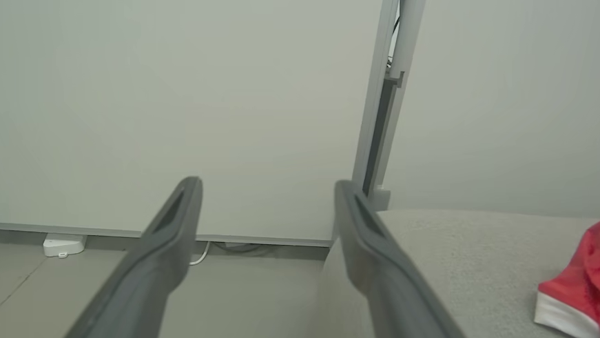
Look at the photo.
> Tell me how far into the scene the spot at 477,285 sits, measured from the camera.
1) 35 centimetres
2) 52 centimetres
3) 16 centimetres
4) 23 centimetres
1
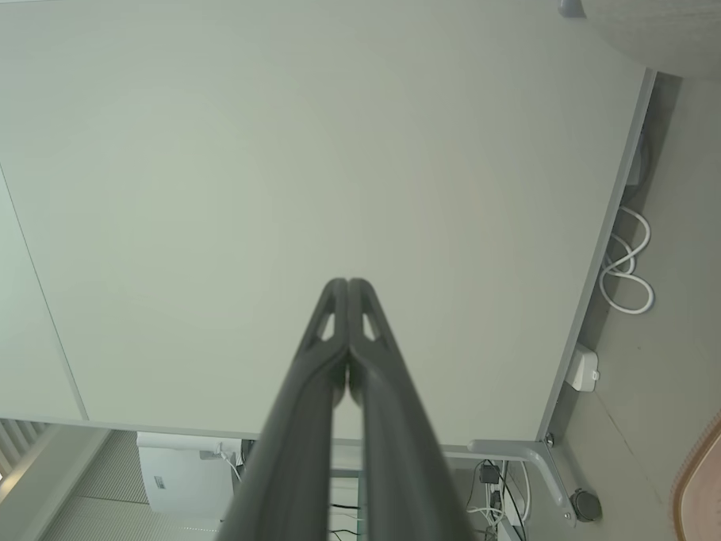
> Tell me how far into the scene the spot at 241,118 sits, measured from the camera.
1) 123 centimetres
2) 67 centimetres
2
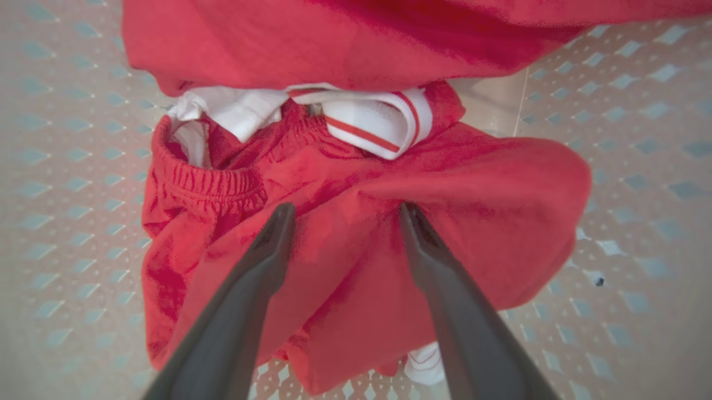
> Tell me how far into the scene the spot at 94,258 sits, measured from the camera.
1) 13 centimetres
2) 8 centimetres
1
